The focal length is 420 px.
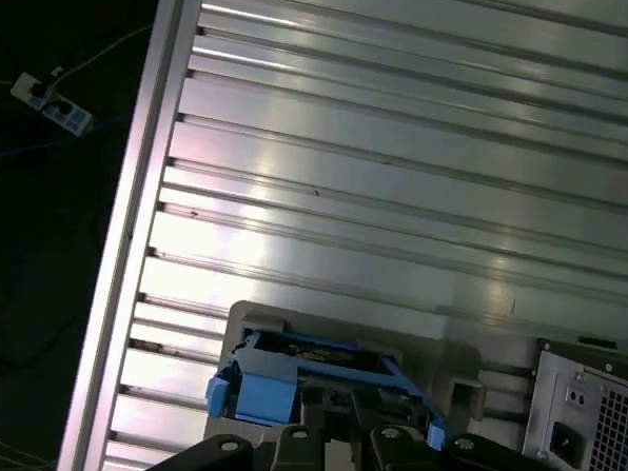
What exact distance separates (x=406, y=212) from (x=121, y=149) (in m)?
1.05

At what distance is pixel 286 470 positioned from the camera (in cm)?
9.0

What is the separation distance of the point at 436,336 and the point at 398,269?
0.218 ft

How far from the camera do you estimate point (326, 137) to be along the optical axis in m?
0.37

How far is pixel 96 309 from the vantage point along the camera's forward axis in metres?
0.35

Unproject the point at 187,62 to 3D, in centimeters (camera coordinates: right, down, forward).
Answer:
(-11.1, -15.1, 36.6)

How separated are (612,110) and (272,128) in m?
0.30

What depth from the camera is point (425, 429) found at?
0.20 meters

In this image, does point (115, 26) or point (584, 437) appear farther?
point (115, 26)

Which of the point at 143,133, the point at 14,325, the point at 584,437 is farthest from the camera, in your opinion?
the point at 14,325

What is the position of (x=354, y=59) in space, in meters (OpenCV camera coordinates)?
(0.036, -0.155, 0.372)

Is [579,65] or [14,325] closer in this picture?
[579,65]

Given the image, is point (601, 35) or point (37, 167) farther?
point (37, 167)

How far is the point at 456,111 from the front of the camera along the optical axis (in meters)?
0.37

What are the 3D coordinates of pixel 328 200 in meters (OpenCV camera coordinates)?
(0.012, -0.030, 0.364)

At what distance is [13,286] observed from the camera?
1.15 metres

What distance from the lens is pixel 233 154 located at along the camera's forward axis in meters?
0.36

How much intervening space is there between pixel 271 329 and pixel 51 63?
49.64 inches

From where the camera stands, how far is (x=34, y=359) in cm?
114.8

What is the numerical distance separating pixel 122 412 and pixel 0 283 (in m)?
1.08

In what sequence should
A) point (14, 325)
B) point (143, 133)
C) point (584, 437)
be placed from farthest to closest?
point (14, 325), point (143, 133), point (584, 437)

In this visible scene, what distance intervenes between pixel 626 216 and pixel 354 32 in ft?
0.96

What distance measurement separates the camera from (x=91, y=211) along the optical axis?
1170 mm
